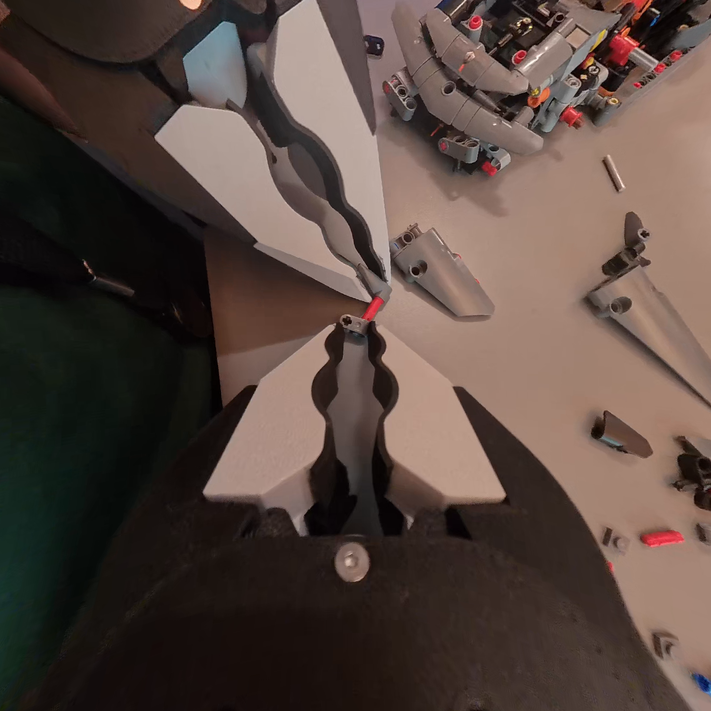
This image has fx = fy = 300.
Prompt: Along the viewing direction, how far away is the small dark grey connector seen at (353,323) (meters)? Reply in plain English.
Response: 0.150 m or so.

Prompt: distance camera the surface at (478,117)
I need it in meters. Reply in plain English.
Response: Its depth is about 0.154 m.

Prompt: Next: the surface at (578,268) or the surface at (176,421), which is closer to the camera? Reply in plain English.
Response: The closer one is the surface at (176,421).

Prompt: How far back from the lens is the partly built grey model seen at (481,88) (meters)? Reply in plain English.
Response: Approximately 0.149 m.

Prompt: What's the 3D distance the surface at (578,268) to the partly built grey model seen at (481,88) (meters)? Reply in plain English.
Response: Straight line: 0.105 m.

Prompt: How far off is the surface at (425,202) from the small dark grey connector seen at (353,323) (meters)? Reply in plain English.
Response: Around 0.088 m.

